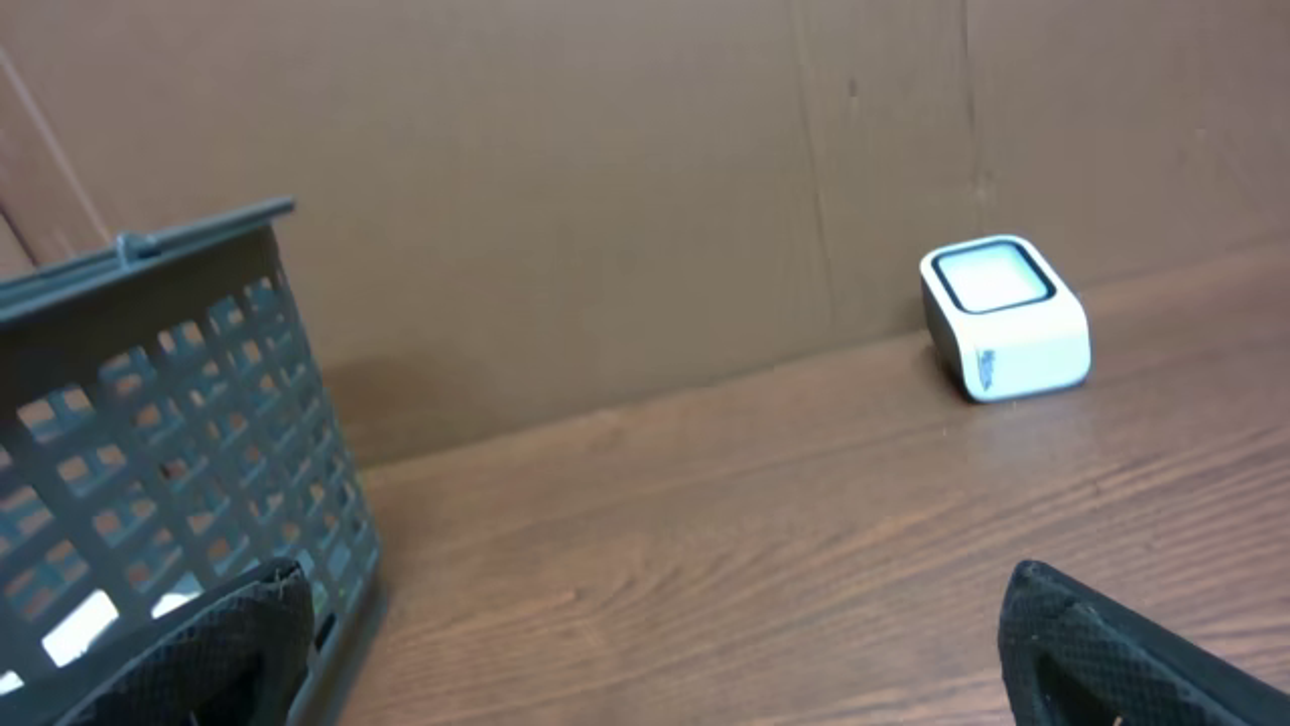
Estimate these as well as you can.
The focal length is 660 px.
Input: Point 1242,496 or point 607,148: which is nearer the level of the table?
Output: Point 1242,496.
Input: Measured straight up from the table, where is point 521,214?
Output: 0.205 m.
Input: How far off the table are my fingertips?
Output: 0.217 m.
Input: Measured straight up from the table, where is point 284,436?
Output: 0.158 m.
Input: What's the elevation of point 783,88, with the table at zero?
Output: 0.248 m.
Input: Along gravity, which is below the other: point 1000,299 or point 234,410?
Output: Point 1000,299.
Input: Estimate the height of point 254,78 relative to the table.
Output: 0.374 m.
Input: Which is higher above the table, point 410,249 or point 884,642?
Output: Point 410,249.
